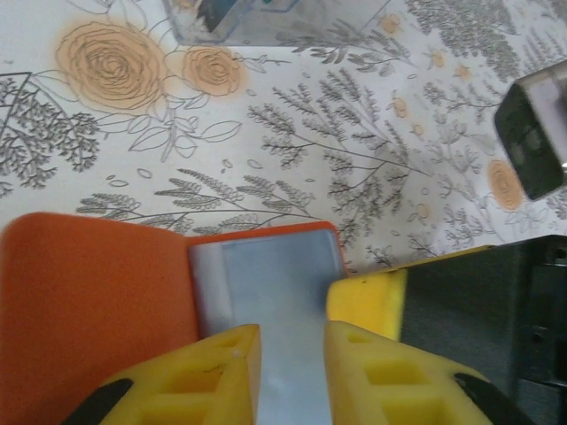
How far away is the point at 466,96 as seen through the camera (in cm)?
25.8

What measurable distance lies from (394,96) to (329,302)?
146 mm

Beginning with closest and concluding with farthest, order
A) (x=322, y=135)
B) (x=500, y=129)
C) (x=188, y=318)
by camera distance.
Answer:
(x=188, y=318) < (x=500, y=129) < (x=322, y=135)

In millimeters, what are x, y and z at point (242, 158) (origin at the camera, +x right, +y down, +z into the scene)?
(-20, -25, 156)

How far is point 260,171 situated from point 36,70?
0.09 m

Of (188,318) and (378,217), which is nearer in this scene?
(188,318)

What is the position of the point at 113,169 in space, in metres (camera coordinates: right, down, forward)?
(-0.065, -0.016, 0.129)

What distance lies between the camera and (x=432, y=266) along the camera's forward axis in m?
0.11

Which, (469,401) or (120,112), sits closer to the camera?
(469,401)

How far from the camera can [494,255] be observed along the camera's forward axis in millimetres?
99

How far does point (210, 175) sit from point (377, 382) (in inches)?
4.11

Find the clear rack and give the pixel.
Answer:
(291, 25)

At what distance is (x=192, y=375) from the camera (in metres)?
0.07

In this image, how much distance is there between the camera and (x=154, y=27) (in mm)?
151

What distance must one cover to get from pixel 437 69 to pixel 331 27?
0.09 meters

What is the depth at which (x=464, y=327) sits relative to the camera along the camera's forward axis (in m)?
0.10

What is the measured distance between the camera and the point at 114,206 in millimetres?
126

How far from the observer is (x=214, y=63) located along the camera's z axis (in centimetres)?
16.1
